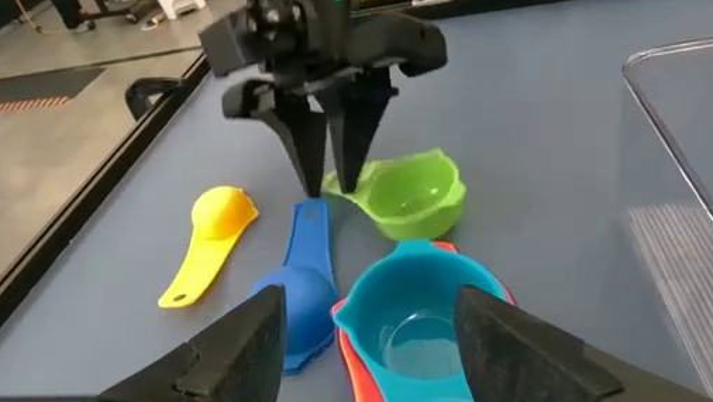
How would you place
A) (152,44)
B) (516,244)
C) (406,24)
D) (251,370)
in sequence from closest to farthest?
(251,370) → (406,24) → (516,244) → (152,44)

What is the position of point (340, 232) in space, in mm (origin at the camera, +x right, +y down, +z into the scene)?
(-13, 23, 341)

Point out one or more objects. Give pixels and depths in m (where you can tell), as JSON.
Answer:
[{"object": "teal cup", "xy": [417, 339], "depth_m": 0.239}, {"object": "handle", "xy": [334, 188]}]

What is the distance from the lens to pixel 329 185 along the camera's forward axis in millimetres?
377

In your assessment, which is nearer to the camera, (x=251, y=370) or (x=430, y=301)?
(x=251, y=370)

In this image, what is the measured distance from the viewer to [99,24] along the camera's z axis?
13.735 ft

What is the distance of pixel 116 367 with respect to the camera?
29.0 centimetres

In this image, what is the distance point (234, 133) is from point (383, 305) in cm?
32.1

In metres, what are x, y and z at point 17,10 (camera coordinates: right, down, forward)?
(-3.615, -2.031, 4.710)

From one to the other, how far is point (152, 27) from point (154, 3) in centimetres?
38.6

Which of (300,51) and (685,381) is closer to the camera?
(685,381)

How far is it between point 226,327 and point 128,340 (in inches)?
10.83

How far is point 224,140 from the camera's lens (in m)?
0.481

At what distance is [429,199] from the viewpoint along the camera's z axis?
31.5 centimetres

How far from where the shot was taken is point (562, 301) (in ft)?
0.857

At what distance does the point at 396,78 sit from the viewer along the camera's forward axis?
0.496 meters

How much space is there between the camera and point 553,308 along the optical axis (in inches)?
10.22

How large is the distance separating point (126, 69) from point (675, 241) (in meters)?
3.583
